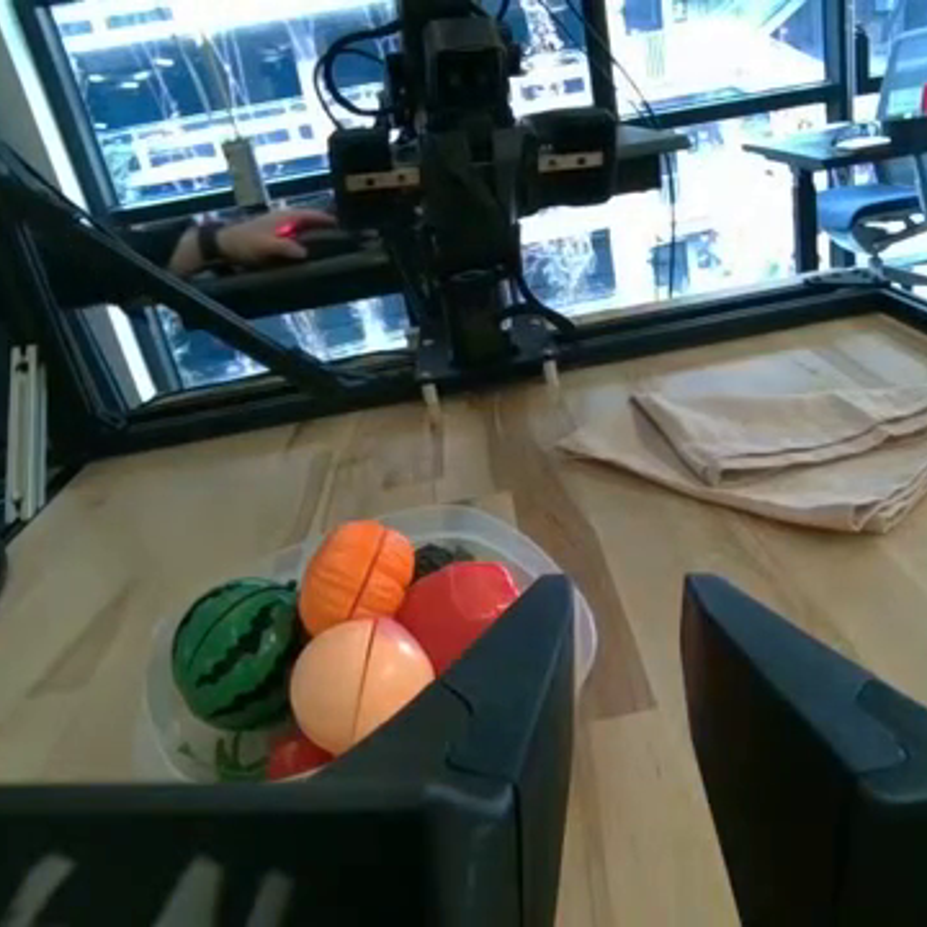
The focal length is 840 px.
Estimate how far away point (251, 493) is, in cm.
59.5
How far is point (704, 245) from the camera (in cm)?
350.9
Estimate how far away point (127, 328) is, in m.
0.855
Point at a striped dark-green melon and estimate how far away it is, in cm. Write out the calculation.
Position in the image: (238, 642)
Endpoints: (238, 580), (238, 730)
Apparent size = 730 - 580 = 150 px
Real size ≈ 5.7 cm
Distance from the camera = focal length · real size / apparent size = 840 · 5.7 / 150 = 31.9 cm
